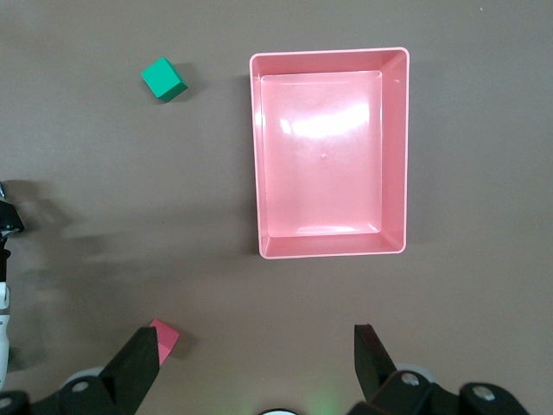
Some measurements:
Point x=449, y=329 nearer to the lens than point x=393, y=97? no
